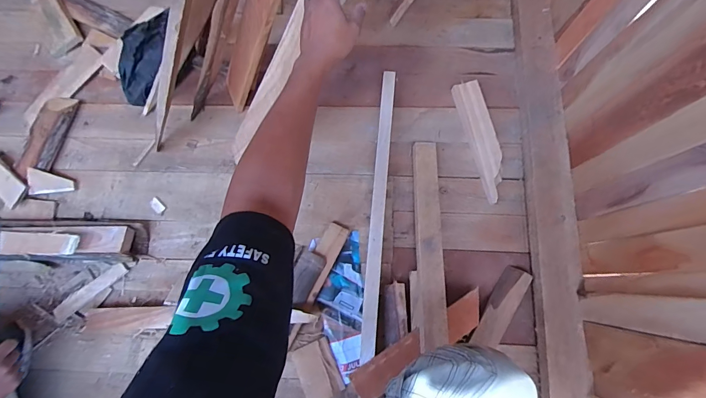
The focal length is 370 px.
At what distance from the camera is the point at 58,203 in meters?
0.901

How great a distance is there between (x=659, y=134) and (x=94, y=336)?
1.184m

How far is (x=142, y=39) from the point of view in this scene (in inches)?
35.37

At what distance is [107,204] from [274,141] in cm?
71.9

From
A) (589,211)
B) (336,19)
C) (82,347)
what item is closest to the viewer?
(336,19)

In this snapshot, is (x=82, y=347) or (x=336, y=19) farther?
(x=82, y=347)

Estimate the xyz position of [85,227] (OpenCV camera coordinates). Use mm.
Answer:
(-612, 66, 842)

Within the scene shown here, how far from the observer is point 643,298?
1.862 ft

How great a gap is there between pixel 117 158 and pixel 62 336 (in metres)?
0.429

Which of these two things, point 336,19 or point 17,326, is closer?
point 336,19

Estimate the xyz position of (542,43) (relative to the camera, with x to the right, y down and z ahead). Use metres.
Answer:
(0.474, -0.387, 0.910)

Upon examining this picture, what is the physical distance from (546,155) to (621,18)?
290 mm

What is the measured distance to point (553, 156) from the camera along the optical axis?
2.737 ft

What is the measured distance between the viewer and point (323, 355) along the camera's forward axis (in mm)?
791

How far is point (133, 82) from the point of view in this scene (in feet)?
2.986

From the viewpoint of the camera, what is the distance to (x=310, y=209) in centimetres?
88.7

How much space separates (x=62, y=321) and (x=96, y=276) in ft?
0.380

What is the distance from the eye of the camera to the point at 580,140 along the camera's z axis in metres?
0.792

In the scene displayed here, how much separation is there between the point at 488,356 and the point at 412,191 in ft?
1.417

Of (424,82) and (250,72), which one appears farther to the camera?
(424,82)

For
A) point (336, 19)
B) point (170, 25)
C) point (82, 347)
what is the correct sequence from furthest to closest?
point (82, 347) > point (170, 25) > point (336, 19)

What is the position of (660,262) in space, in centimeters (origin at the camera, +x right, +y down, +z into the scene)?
(47.2, 9.7, 55.8)

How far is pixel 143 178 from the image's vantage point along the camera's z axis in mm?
916
